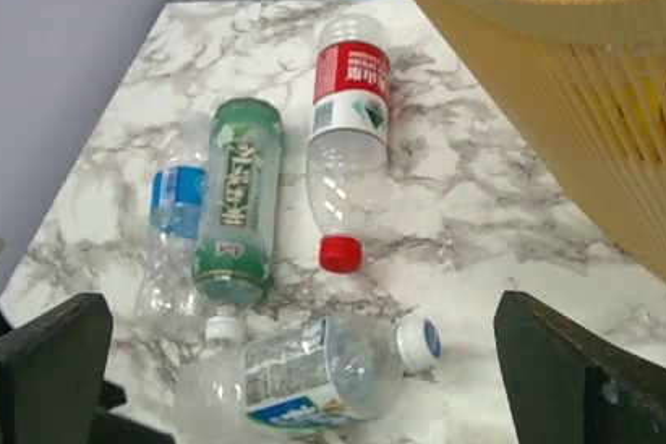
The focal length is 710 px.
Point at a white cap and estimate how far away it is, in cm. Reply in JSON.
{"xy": [414, 334], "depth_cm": 46.5}
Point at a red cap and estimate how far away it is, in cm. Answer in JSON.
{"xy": [342, 248], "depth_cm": 51.2}
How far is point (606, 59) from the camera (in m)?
0.20
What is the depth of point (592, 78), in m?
0.22
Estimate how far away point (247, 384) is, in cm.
47.4
